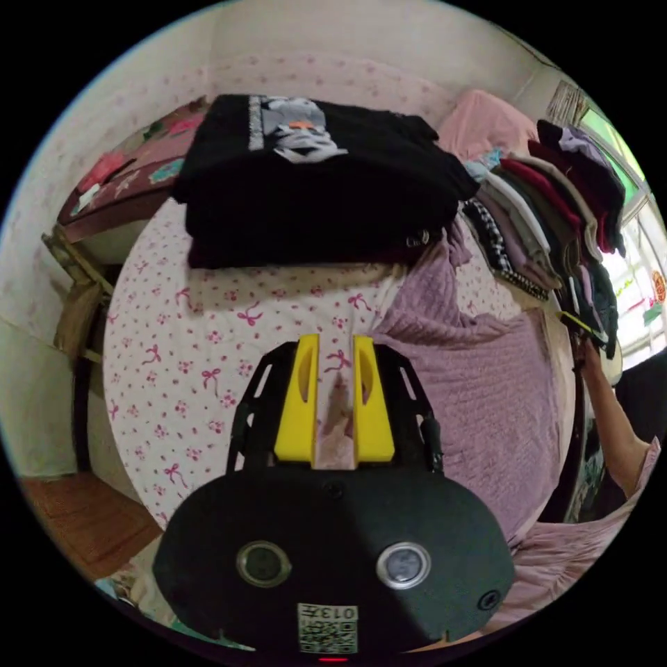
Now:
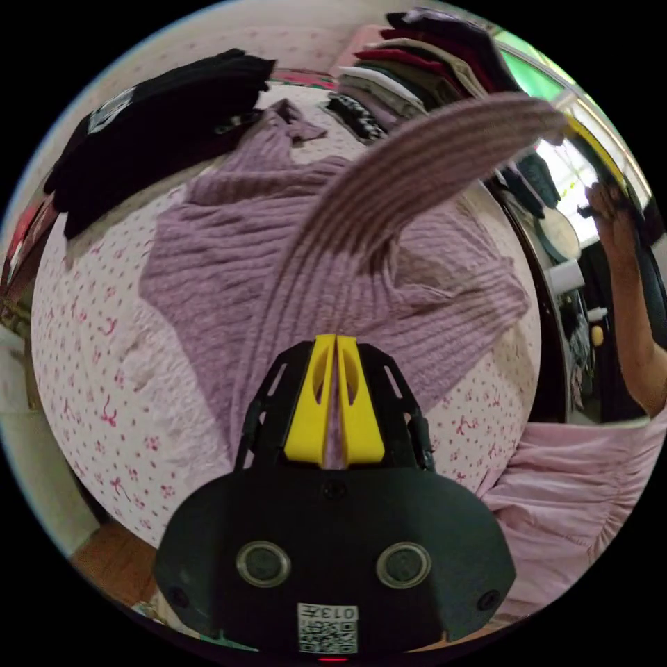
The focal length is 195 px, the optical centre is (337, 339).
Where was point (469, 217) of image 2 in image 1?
[546, 360]
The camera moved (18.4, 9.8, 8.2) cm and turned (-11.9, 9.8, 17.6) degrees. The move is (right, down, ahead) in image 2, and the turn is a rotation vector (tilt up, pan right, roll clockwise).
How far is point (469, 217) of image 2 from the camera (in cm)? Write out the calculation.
Same point in image 1: (546, 360)
Lens distortion: too large to triangulate
Depth by eye ≈ 35.1 cm
